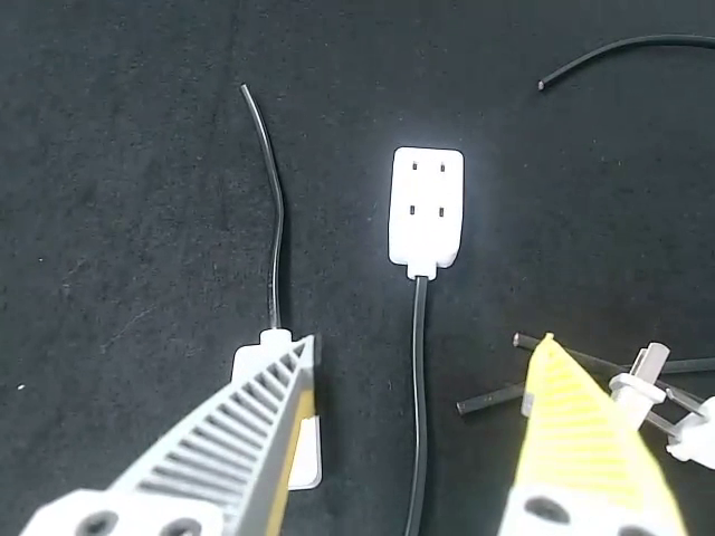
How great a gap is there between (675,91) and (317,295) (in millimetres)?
204

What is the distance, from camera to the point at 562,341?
202 millimetres

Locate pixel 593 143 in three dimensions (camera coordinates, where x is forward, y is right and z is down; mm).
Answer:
(239, 116, -55)

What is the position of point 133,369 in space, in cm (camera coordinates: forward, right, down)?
(19.6, -8.1, 4.1)

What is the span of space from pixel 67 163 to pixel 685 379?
277mm

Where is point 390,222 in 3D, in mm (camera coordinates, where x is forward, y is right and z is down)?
(206, 18, -16)

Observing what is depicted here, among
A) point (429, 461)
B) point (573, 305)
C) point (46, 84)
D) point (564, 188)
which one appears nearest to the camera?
point (429, 461)

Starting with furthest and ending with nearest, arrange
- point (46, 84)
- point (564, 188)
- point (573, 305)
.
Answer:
point (46, 84) > point (564, 188) > point (573, 305)

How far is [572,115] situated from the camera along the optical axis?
0.245m

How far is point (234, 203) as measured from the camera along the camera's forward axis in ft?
0.740

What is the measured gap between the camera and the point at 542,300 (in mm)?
208

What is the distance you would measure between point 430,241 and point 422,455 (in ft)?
0.262

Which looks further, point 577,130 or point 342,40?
point 342,40

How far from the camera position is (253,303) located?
207 mm

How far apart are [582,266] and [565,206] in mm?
29

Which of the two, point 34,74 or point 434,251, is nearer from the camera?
point 434,251

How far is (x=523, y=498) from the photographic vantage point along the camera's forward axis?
0.245ft

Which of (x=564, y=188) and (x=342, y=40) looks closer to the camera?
(x=564, y=188)

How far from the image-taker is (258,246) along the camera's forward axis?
0.713 ft

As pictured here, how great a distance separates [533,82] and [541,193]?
6.5 cm

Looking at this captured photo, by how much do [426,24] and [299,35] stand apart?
6.7 centimetres

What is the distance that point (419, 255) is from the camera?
0.670 feet

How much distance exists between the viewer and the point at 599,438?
0.091 metres
